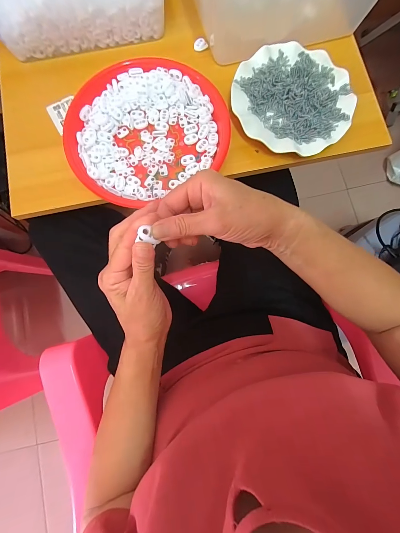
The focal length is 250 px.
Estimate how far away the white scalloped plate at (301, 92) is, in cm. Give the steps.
Edge pixels: (230, 99), (357, 99)
Actual size ≈ 19.6 cm
Size in pixels = 357 − 230 = 127 px
Distance = focal length × actual size / size in pixels = 250 × 19.6 / 127 = 38.6 cm
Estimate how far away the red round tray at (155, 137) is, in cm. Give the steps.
Edge pixels: (62, 133), (231, 133)
Actual size ≈ 25.9 cm
Size in pixels = 231 − 62 = 169 px
Distance = focal length × actual size / size in pixels = 250 × 25.9 / 169 = 38.3 cm
